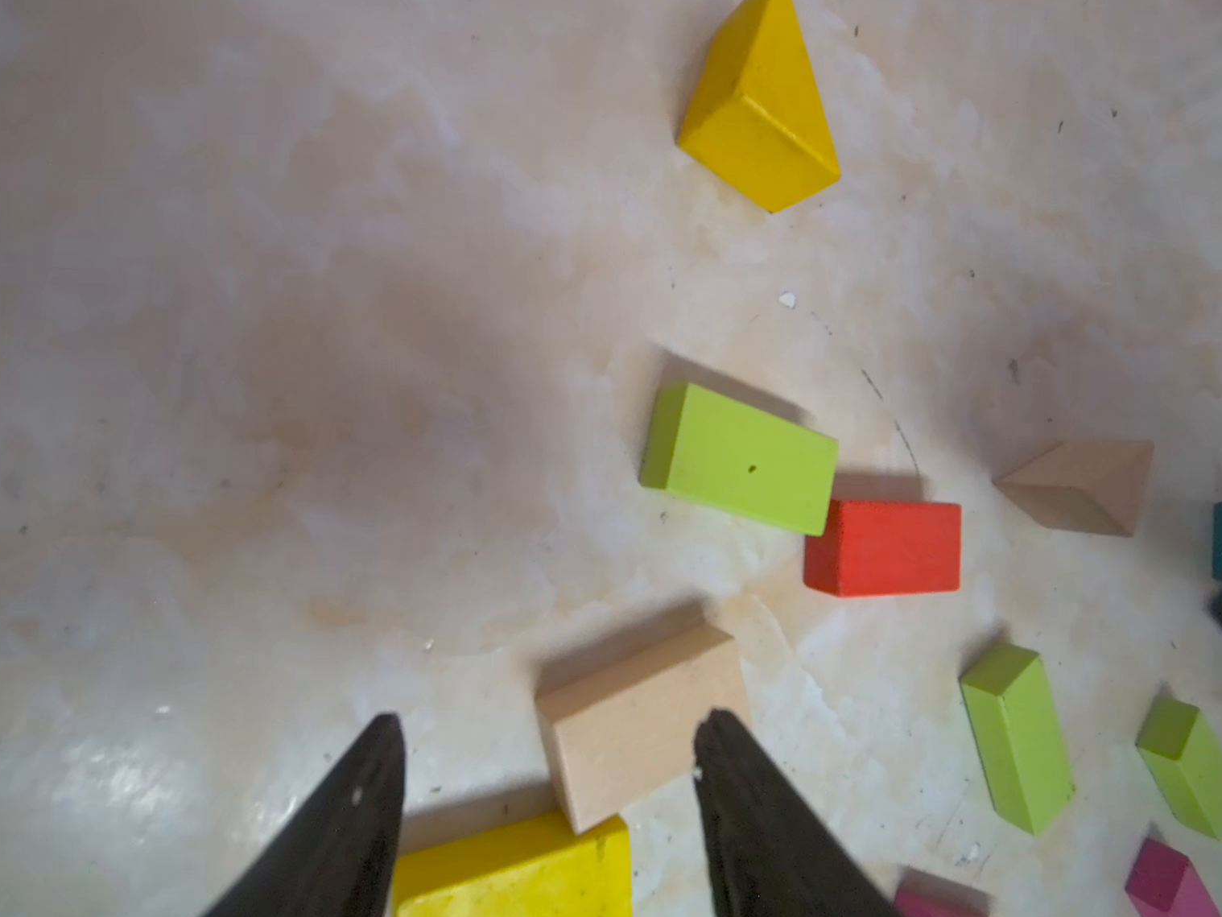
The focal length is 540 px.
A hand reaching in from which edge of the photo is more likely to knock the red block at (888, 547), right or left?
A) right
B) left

A)

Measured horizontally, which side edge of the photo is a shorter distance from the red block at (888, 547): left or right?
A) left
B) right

B)

